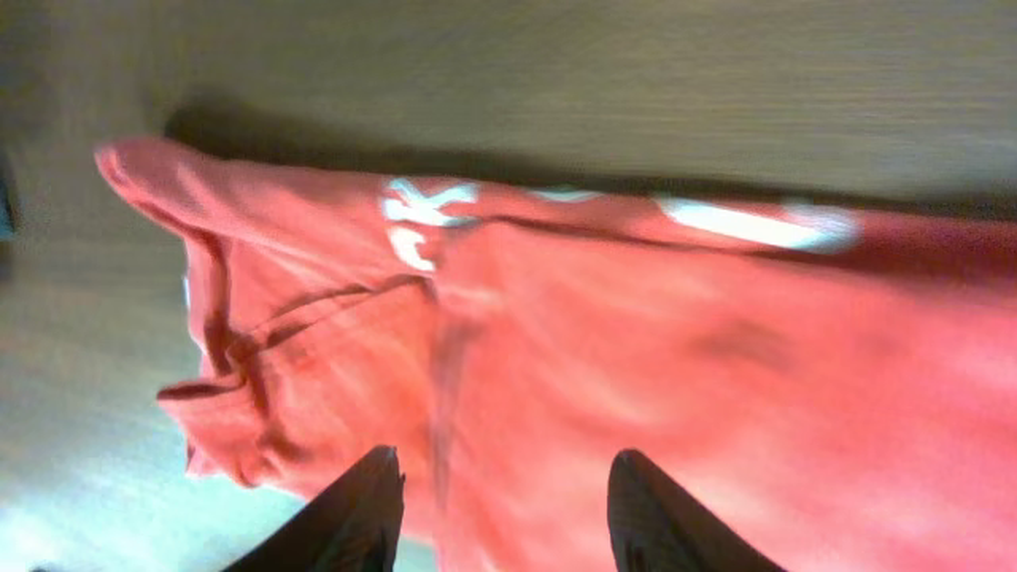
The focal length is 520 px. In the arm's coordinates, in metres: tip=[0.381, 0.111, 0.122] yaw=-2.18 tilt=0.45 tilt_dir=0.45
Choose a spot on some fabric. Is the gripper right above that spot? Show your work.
Fabric: pixel (510, 331)
Where the gripper would land: (615, 323)
Offset right in the picture ~ -0.041 m
Offset up in the picture ~ -0.008 m
Picture right, in the arm's axes = (cos(yaw), sin(yaw)) = (cos(-2.18), sin(-2.18)) = (-0.572, -0.820)
Picture up, in the arm's axes = (-sin(yaw), cos(yaw)) = (0.820, -0.572)
Move = offset right * picture right + offset up * picture up = -0.041 * (-0.572, -0.820) + (-0.008) * (0.820, -0.572) = (0.017, 0.038) m
Goal = tip + move = (0.381, 0.111) + (0.017, 0.038) = (0.398, 0.149) m
Distance to move = sqrt(0.017**2 + 0.038**2) = 0.042 m
Lined up (within 0.02 m)? 0.042 >= 0.02, so no
